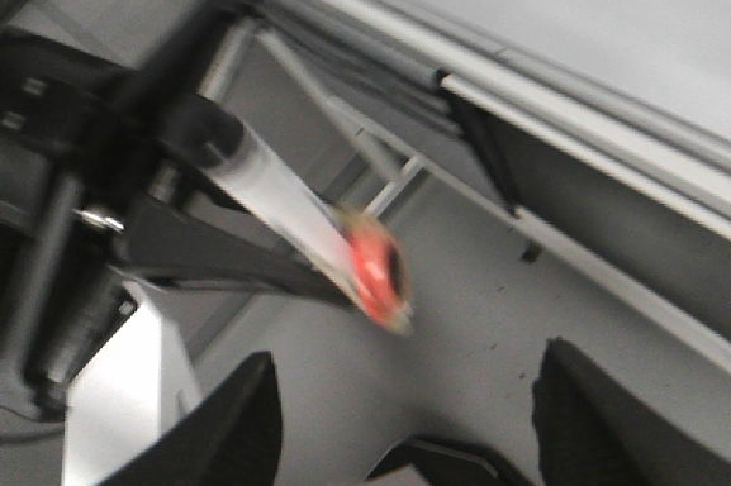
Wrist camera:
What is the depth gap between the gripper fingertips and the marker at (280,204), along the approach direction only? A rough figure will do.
Around 8 cm.
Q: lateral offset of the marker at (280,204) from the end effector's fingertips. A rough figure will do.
4 cm left.
